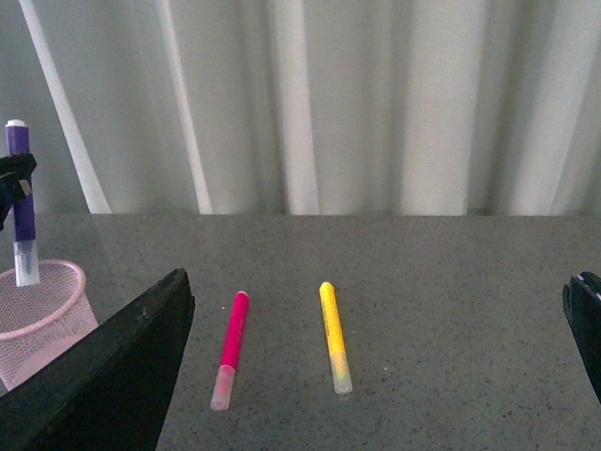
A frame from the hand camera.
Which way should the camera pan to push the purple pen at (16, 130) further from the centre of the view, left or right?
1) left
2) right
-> 2
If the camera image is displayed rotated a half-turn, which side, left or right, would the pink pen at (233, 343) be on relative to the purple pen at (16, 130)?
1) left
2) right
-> 1
